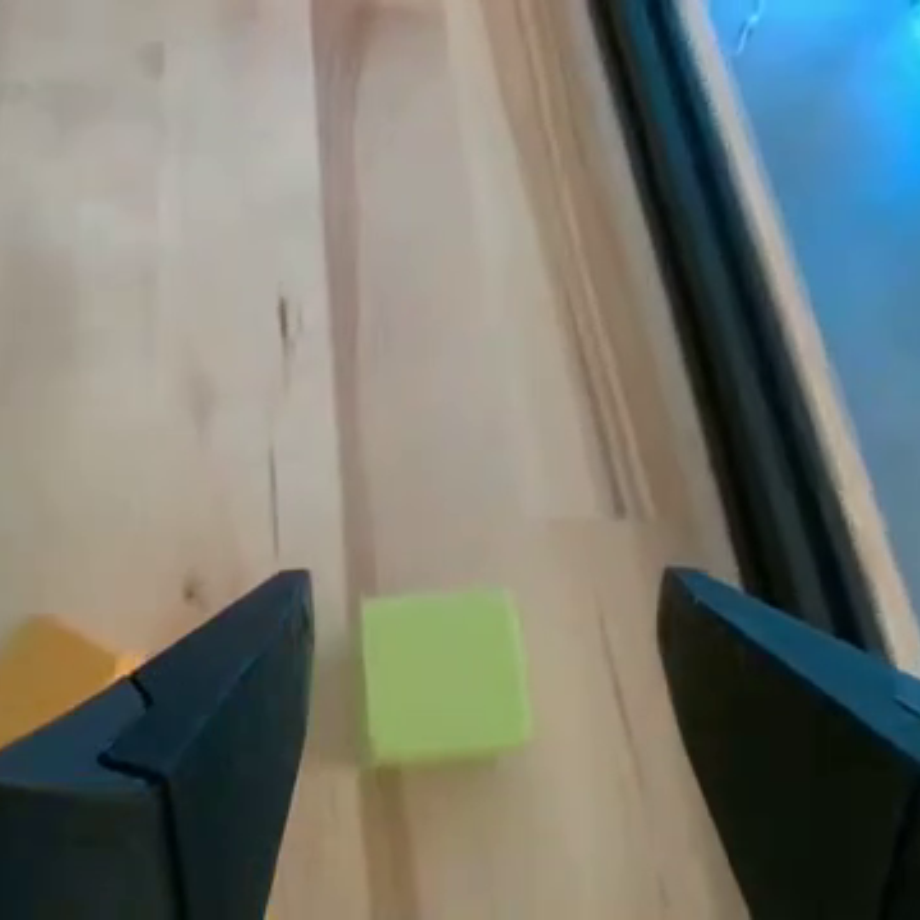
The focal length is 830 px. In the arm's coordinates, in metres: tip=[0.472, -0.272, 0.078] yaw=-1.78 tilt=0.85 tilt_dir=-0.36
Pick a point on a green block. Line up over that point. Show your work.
Green block: at (443, 660)
Spot straight below the gripper: (429, 686)
Offset right in the image ≈ 0.003 m
Offset up in the image ≈ 0.005 m
Image right, in the arm's axes = (cos(yaw), sin(yaw)) = (cos(-1.78), sin(-1.78)) = (-0.208, -0.978)
Image up, in the arm's axes = (-sin(yaw), cos(yaw)) = (0.978, -0.208)
Move = offset right × image right + offset up × image up = 0.003 × (-0.208, -0.978) + 0.005 × (0.978, -0.208) = (0.004, -0.004) m
New position = tip + move = (0.472, -0.272) + (0.004, -0.004) = (0.476, -0.276) m
Distance to move = √(0.004² + (-0.004)²) = 0.006 m
Lined up before moving (within 0.02 m)? 0.006 < 0.02, so yes
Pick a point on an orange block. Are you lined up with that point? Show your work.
Orange block: at (52, 668)
Spot straight below the gripper: (429, 686)
Offset right in the image ≈ -0.070 m
Offset up in the image ≈ 0.003 m
Image right, in the arm's axes = (cos(yaw), sin(yaw)) = (cos(-1.78), sin(-1.78)) = (-0.208, -0.978)
Image up, in the arm's axes = (-sin(yaw), cos(yaw)) = (0.978, -0.208)
Move = offset right × image right + offset up × image up = -0.070 × (-0.208, -0.978) + 0.003 × (0.978, -0.208) = (0.017, 0.068) m
New position = tip + move = (0.472, -0.272) + (0.017, 0.068) = (0.489, -0.204) m
Distance to move = √(0.017² + 0.068²) = 0.070 m
Lined up (within 0.02 m)? 0.070 ≥ 0.02, so no
